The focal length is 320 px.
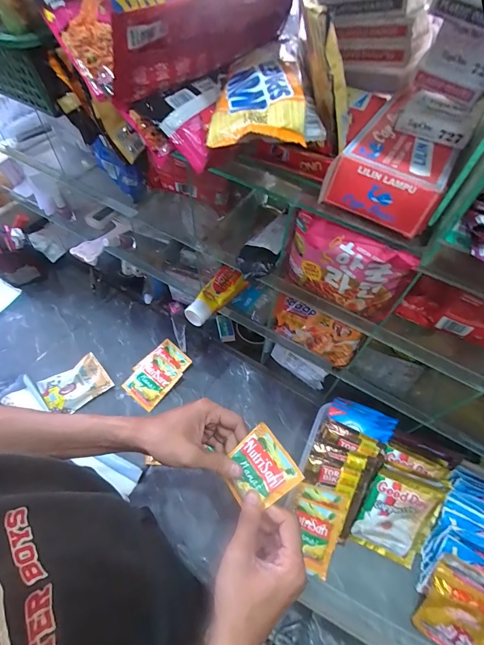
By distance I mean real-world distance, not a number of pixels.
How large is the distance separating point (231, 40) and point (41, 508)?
1.554 ft

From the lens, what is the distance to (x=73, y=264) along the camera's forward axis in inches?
28.81

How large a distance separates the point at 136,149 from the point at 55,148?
34.2 cm

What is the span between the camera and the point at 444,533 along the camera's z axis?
0.437 m

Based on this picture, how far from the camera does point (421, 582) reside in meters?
0.439

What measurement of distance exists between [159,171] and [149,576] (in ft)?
1.628

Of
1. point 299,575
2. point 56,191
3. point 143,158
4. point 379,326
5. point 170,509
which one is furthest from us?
point 56,191

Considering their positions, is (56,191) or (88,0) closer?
(88,0)

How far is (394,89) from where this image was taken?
0.333 meters

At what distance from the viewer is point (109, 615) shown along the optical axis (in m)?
0.270

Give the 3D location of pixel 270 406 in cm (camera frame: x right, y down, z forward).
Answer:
(5.3, 15.7, 58.8)

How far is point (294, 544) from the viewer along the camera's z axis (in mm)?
320

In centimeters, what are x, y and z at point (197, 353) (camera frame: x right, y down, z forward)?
(-9.0, 6.2, 63.0)

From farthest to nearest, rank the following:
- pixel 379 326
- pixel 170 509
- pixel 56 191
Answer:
pixel 56 191
pixel 170 509
pixel 379 326

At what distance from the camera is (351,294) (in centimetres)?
34.2

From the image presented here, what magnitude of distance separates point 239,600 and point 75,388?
1.373 ft

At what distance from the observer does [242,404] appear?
59.0 cm

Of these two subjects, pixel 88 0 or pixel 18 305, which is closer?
pixel 88 0

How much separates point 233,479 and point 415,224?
12.84 inches

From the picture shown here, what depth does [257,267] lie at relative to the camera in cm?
37.6

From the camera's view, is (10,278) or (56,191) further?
(10,278)

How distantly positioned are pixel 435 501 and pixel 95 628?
42.4cm

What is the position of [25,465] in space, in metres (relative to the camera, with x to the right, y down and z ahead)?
(-0.192, 0.127, 0.280)
